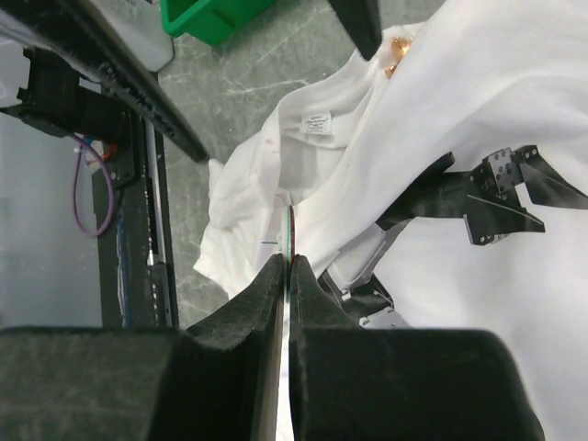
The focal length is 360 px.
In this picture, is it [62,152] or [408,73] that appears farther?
[62,152]

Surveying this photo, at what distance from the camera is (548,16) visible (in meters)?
0.25

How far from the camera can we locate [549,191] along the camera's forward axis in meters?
0.24

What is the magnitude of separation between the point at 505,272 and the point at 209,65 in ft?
1.29

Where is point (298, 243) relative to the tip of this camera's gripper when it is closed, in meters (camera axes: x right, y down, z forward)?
(0.002, 0.005, 0.177)

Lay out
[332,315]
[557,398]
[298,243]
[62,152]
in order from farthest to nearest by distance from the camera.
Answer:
1. [62,152]
2. [298,243]
3. [557,398]
4. [332,315]

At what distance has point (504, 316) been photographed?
0.25 meters

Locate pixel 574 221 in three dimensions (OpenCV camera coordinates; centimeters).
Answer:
(17.8, 0.2, 23.3)

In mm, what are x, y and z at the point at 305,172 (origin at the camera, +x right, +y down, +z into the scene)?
(4, -44, 345)

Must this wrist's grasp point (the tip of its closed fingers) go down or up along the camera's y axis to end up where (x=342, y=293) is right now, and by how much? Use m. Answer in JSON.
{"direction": "down", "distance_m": 0.047}

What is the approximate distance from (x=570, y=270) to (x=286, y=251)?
201mm

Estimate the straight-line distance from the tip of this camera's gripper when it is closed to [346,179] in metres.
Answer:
0.17

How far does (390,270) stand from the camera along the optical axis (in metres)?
0.29

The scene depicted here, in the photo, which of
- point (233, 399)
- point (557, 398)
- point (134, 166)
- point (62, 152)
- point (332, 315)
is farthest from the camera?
point (62, 152)

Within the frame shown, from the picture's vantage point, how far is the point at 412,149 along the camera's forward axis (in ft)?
0.91

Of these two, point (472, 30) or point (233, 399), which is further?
point (472, 30)

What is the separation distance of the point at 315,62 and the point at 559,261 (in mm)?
272

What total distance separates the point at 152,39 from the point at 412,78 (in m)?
0.35

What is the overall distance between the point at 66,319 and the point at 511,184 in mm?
627

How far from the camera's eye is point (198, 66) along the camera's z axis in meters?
0.46

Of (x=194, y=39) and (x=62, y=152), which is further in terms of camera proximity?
(x=62, y=152)

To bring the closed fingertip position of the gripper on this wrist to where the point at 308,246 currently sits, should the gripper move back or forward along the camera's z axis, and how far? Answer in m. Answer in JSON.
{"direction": "forward", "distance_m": 0.173}

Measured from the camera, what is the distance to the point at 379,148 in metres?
0.30

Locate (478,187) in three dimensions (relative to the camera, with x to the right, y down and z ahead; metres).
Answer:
(0.131, -0.022, 0.266)

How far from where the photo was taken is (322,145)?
1.114 feet

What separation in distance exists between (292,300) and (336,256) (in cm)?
22.8

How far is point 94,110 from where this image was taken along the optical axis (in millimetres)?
473
